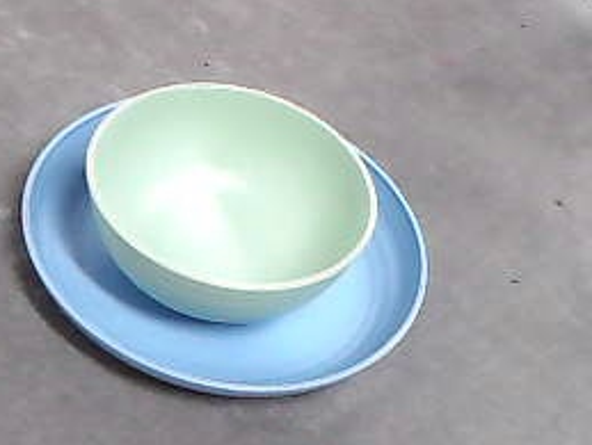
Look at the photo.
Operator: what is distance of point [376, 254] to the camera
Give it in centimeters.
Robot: approx. 53.9 cm
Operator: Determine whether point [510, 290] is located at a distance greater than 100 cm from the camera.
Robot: no
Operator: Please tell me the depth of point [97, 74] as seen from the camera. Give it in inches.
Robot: approx. 23.8 in
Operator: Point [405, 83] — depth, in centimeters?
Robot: approx. 67.3 cm
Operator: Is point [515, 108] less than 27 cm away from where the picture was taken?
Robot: no
